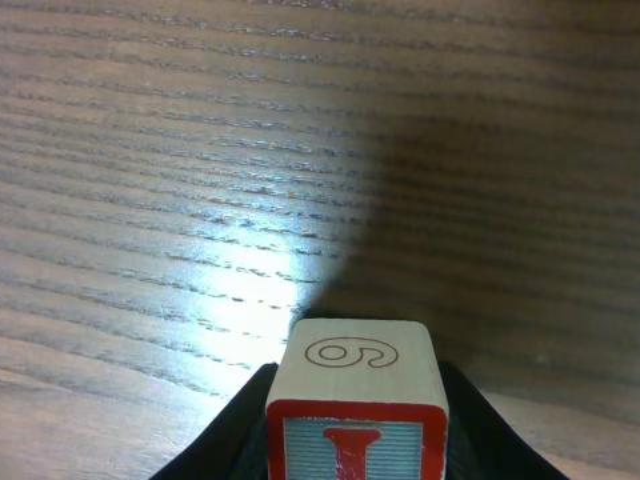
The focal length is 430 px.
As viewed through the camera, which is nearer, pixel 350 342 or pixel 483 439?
pixel 483 439

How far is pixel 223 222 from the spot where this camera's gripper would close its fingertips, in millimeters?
48

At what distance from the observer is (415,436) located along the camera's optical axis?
69mm

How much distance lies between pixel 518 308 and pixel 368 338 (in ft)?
0.110

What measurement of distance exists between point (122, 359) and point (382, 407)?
0.078m

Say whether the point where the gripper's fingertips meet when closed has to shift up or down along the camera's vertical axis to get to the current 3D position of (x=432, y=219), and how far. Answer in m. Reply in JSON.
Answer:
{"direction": "up", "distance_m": 0.039}

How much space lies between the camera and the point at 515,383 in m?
0.096

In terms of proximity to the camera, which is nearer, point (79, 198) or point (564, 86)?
point (564, 86)

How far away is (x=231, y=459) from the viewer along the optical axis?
63 mm

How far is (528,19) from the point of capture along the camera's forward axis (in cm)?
7.7

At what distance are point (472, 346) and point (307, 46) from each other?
74 mm

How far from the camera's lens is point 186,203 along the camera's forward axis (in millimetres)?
101

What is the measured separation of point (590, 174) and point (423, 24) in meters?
0.044

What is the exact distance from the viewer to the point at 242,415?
0.074 m

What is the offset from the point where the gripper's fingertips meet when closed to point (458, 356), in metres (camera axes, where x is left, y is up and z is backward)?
(-0.025, 0.008, -0.002)

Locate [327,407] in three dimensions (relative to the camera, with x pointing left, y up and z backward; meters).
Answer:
(-0.001, -0.027, -0.070)

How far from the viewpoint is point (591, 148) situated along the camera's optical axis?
0.264ft

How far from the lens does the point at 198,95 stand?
0.309ft

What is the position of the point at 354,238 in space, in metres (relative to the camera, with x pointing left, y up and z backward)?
(-0.008, 0.000, -0.095)

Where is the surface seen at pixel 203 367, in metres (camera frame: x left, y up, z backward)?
(0.029, -0.032, -0.112)

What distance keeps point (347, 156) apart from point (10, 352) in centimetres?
10.7

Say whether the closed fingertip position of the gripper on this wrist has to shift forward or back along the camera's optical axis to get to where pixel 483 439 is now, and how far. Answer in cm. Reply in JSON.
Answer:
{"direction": "back", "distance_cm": 3.2}

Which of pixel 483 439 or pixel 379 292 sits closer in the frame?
pixel 483 439

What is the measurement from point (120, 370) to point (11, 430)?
4.5 centimetres

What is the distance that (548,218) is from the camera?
0.280ft
